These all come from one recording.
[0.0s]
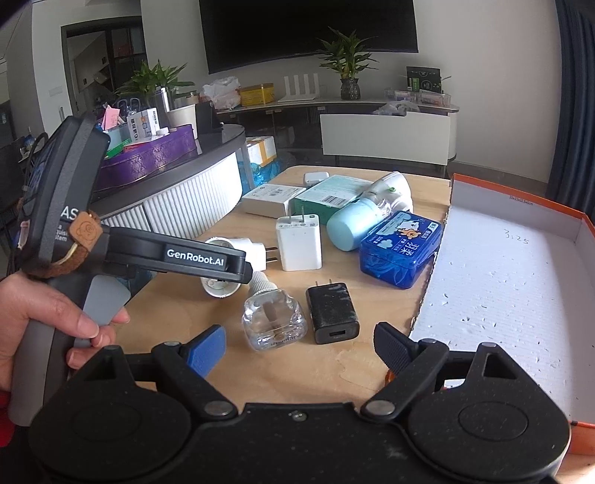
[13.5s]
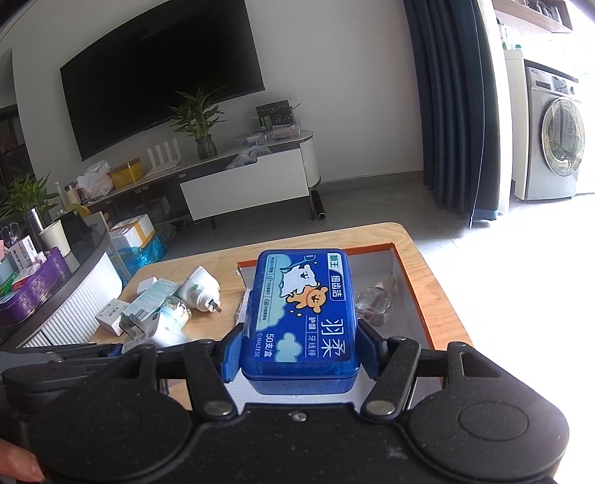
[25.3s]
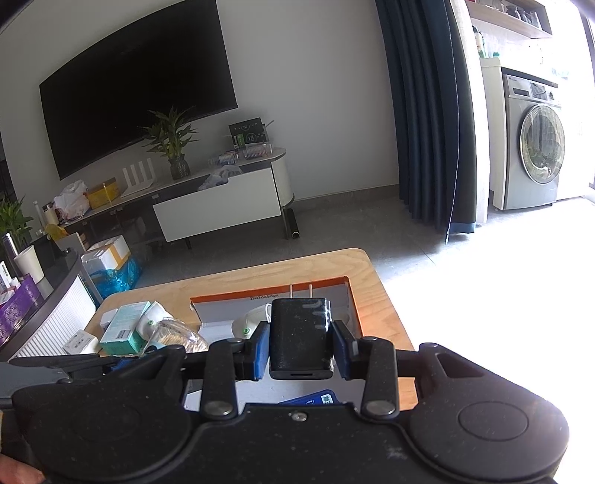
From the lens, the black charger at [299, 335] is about 12.1 centimeters away.
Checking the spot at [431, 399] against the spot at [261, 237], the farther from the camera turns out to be the spot at [261, 237].
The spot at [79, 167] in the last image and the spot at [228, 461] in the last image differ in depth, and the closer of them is the spot at [228, 461] in the last image.
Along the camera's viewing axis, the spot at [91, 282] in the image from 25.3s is 75.3 centimeters out.
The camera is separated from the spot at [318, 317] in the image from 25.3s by 12.6 centimeters.
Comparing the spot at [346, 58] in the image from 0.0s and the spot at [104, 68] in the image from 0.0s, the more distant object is the spot at [104, 68] in the image from 0.0s.
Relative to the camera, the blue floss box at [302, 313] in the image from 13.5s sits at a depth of 12.6 centimeters.
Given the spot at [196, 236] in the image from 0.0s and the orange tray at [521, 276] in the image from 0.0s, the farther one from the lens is the spot at [196, 236] in the image from 0.0s.
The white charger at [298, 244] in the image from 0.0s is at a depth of 26.9 centimeters.
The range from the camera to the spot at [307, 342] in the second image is 11.5 centimeters.
